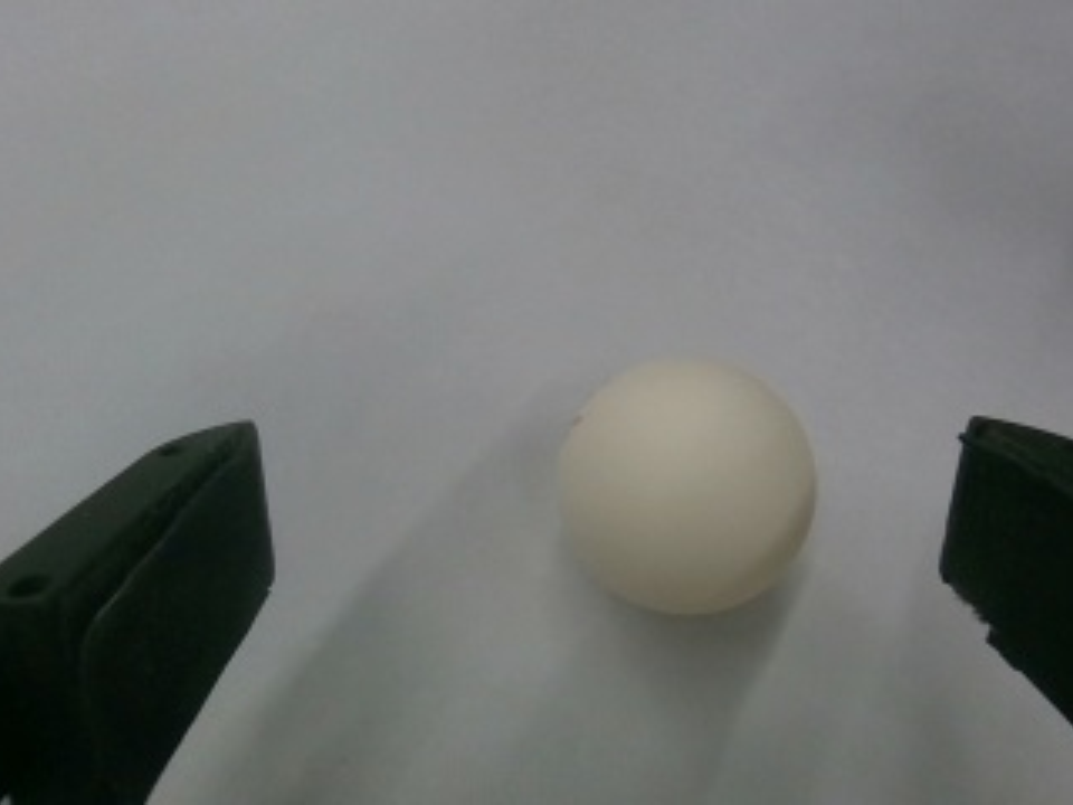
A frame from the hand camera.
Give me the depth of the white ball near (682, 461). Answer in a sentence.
The camera depth at the white ball near (682, 461) is 4.0in.

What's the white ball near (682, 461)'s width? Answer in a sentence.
The white ball near (682, 461) has a width of 1.5in.

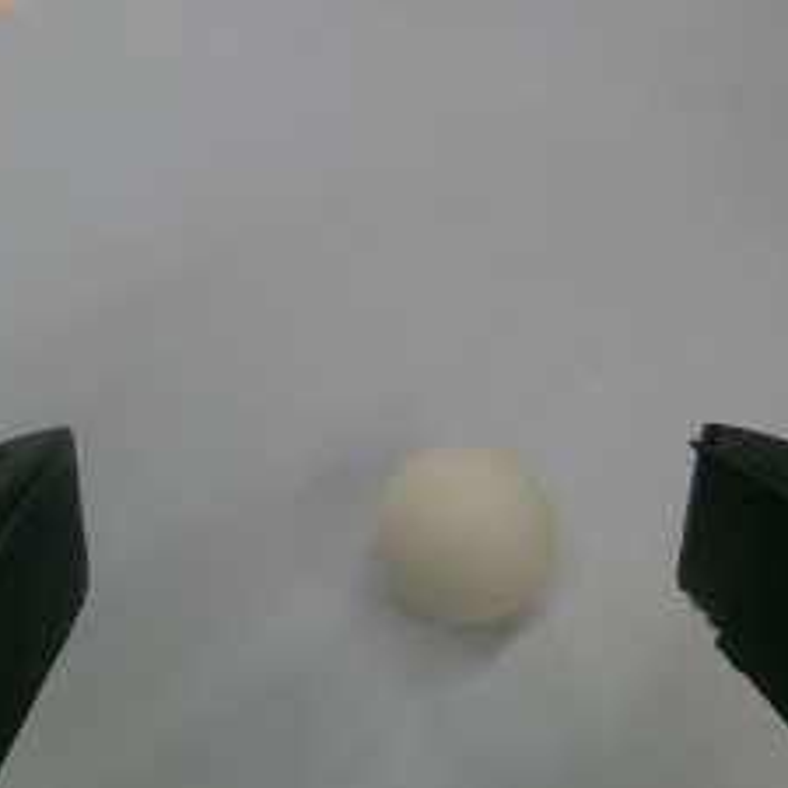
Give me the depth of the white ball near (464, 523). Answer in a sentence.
The camera depth at the white ball near (464, 523) is 6.2in.

